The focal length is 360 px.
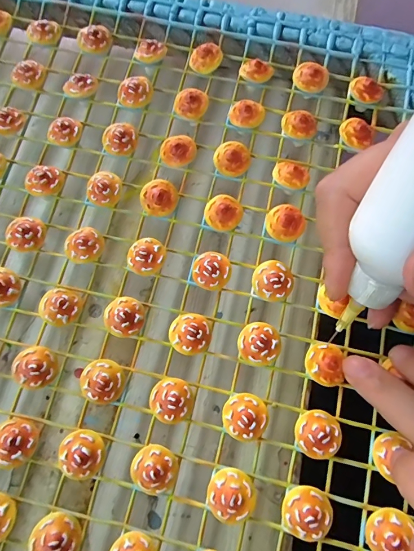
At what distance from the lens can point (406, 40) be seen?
22.0 cm

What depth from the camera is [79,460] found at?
0.498ft

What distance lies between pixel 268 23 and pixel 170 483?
0.865 ft

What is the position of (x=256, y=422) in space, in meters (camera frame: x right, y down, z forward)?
(0.022, 0.065, 0.157)

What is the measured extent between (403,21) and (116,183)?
1.973m

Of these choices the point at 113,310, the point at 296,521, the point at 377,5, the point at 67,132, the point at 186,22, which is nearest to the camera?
the point at 296,521

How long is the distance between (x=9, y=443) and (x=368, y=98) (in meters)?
0.254

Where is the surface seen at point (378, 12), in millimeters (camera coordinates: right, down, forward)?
(752, -1155, 1563)

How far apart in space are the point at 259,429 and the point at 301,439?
18 mm

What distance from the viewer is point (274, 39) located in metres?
0.219

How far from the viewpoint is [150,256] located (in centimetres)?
17.9

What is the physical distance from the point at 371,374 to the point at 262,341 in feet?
0.156

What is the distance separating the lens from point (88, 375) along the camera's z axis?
164mm

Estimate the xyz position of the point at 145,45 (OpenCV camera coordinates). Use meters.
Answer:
(-0.036, -0.135, 0.209)

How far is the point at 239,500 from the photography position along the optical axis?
0.146 meters

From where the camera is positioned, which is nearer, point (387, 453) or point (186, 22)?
point (387, 453)

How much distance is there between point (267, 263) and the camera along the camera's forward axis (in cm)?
17.7

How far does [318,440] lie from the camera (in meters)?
0.152

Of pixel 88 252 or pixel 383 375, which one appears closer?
pixel 383 375

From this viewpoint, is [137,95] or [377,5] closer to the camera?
[137,95]

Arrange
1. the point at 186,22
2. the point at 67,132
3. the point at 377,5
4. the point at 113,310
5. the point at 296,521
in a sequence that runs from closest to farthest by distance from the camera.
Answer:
1. the point at 296,521
2. the point at 113,310
3. the point at 67,132
4. the point at 186,22
5. the point at 377,5

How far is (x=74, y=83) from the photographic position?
0.203 m
